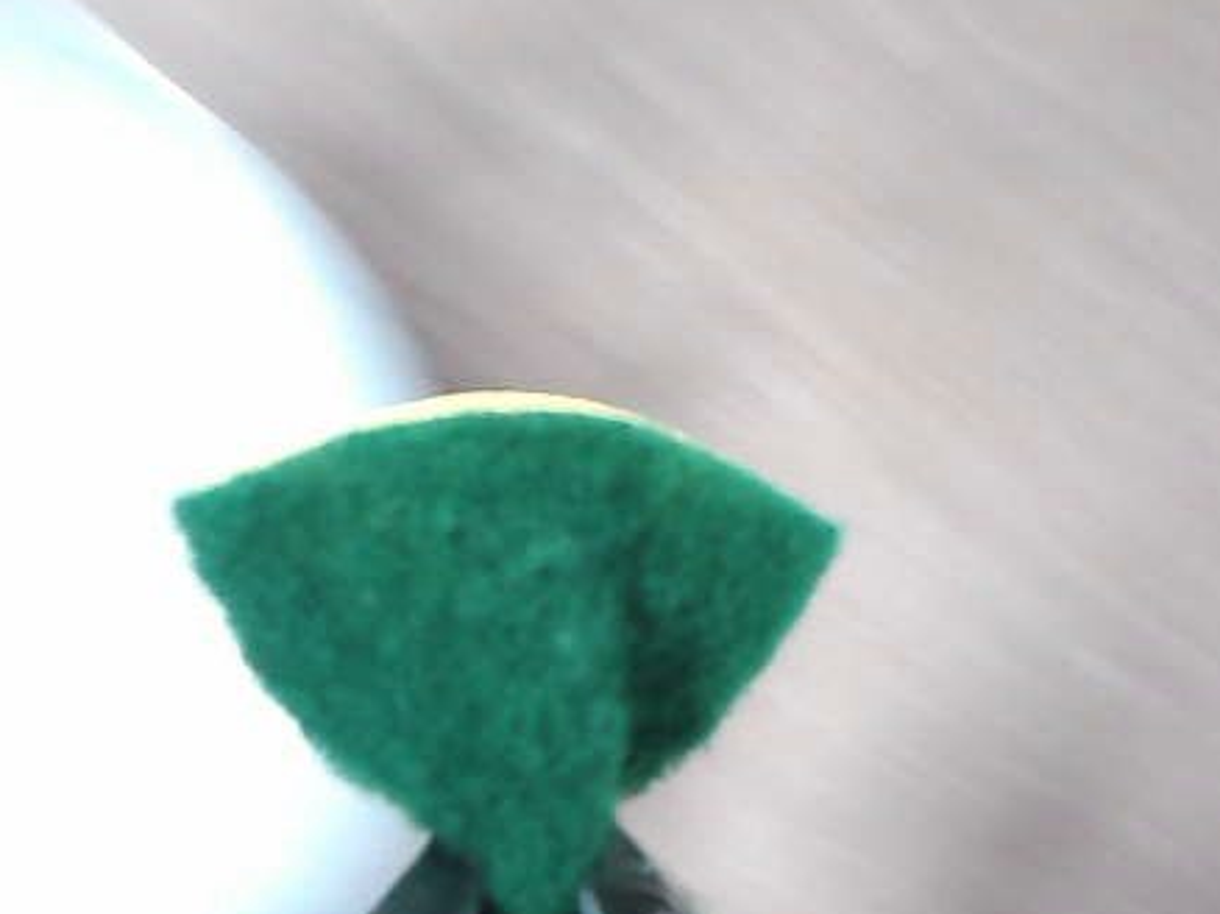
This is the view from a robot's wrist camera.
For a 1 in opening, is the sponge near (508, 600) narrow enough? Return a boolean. False
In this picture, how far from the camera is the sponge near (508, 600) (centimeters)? 12.1
